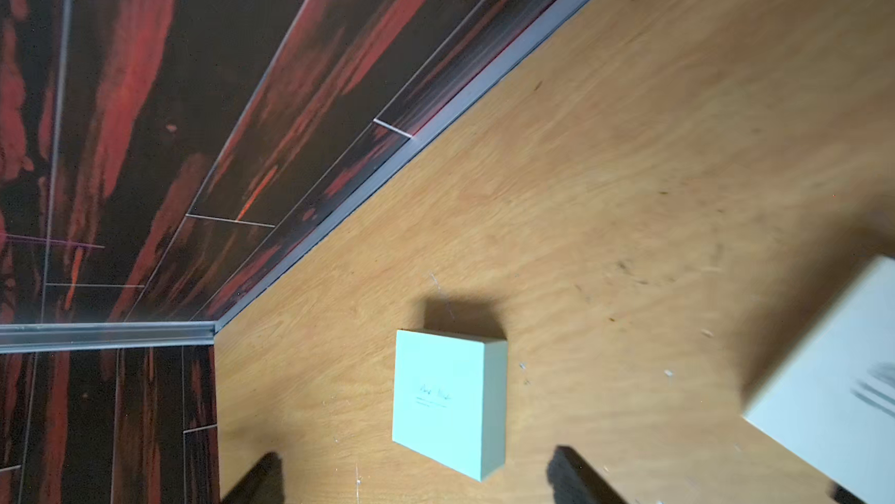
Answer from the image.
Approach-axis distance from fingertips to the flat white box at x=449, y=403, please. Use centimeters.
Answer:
13.5 centimeters or so.
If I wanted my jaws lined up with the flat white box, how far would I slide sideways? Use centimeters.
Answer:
Probably 2.8 centimeters to the right.
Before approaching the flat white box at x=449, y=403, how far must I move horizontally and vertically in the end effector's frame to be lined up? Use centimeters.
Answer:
Shift 2.8 centimeters to the right and 11.6 centimeters down.
